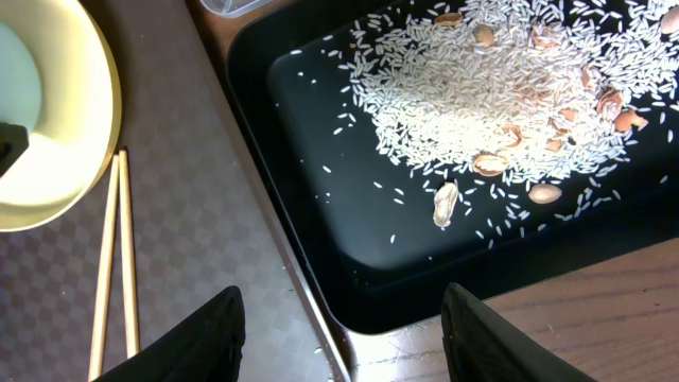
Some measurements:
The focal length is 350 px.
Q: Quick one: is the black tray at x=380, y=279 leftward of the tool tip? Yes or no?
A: No
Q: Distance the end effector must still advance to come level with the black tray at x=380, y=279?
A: I'd say 11.4 cm.
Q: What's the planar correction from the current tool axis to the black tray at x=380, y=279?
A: Go 2.9 cm right and 8.1 cm down.
